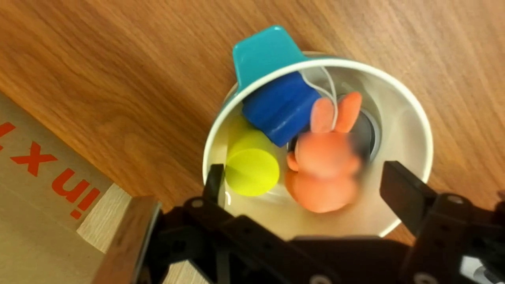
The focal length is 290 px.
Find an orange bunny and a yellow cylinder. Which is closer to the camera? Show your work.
Orange bunny: at (321, 189), depth ≈ 18.6 cm
Yellow cylinder: at (252, 171), depth ≈ 15.9 cm
Depths: 15.9 < 18.6
Closer: yellow cylinder
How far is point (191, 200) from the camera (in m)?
0.115
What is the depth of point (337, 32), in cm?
19.0
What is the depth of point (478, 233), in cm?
11.2
